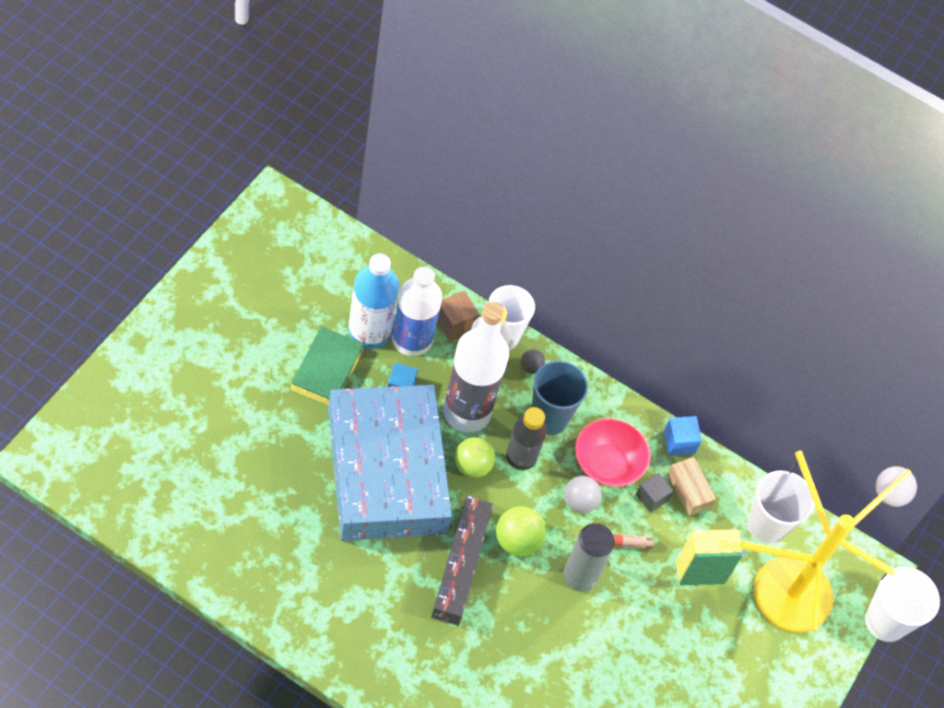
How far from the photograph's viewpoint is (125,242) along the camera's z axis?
3.550m

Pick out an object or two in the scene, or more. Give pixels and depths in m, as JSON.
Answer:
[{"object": "sponge", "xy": [326, 365], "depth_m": 2.714}, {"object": "box", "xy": [462, 560], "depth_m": 2.563}]

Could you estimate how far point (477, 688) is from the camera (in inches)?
98.70

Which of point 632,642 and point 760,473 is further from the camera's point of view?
point 760,473

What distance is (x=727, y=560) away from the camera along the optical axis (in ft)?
8.203

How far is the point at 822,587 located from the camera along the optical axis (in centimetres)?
264.1

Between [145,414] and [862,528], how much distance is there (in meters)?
1.445

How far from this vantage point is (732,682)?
256.1cm

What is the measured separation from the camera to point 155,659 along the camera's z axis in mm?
3120

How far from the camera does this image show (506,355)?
2.567 metres

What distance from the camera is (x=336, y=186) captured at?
368.6 centimetres

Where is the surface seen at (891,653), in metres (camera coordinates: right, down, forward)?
(0.794, 0.565, 3.308)

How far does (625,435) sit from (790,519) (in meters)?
0.296

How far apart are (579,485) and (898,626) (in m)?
0.505

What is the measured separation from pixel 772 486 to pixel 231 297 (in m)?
0.898

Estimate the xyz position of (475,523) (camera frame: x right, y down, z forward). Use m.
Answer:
(0.005, 0.251, 2.597)

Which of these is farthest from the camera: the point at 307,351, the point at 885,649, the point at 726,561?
the point at 885,649

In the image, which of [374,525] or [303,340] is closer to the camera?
[374,525]
